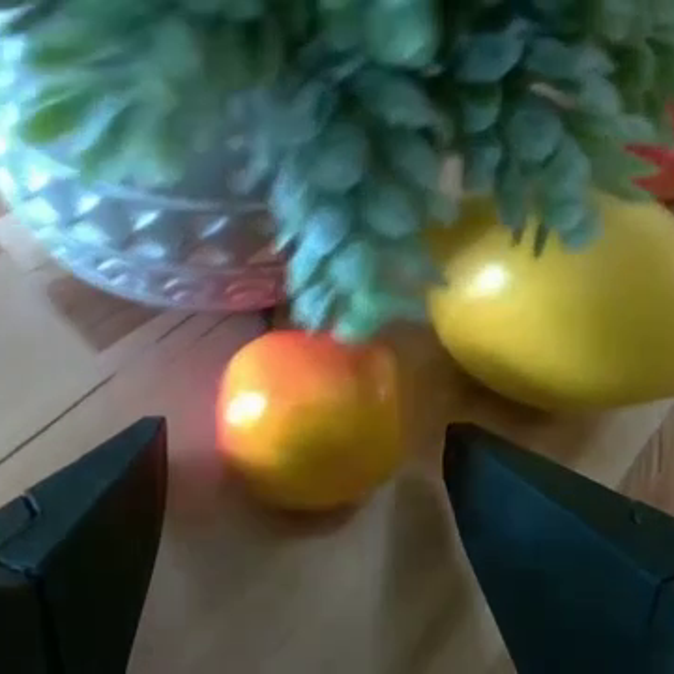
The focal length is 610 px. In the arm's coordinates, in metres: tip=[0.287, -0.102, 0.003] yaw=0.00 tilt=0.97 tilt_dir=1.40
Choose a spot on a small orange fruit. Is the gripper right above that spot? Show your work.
Small orange fruit: at (306, 416)
Spot straight below the gripper: (305, 448)
Gap right in the image ≈ -0.005 m
Gap up in the image ≈ -0.001 m
Image right, in the arm's axes = (cos(yaw), sin(yaw)) = (cos(0.00), sin(0.00)) = (1.000, 0.000)
Image up, in the arm's axes = (-sin(yaw), cos(yaw)) = (0.000, 1.000)
Move = gap right · image right + gap up · image up = -0.005 · (1.000, 0.000) + (-0.001) · (0.000, 1.000) = (-0.005, -0.001) m
New position = tip + move = (0.287, -0.102) + (-0.005, -0.001) = (0.282, -0.103) m
Distance to move = √((-0.005)² + (-0.001)²) = 0.005 m
Lined up (within 0.02 m)? 0.005 < 0.02, so yes
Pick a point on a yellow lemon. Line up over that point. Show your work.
Yellow lemon: at (592, 307)
Spot straight below the gripper: (305, 448)
Gap right in the image ≈ 0.040 m
Gap up in the image ≈ 0.015 m
Image right, in the arm's axes = (cos(yaw), sin(yaw)) = (cos(0.00), sin(0.00)) = (1.000, 0.000)
Image up, in the arm's axes = (-sin(yaw), cos(yaw)) = (0.000, 1.000)
Move = gap right · image right + gap up · image up = 0.040 · (1.000, 0.000) + 0.015 · (0.000, 1.000) = (0.040, 0.015) m
New position = tip + move = (0.287, -0.102) + (0.040, 0.015) = (0.327, -0.087) m
Distance to move = √(0.040² + 0.015²) = 0.043 m
Lined up before the move (within 0.02 m)? 0.043 ≥ 0.02, so no
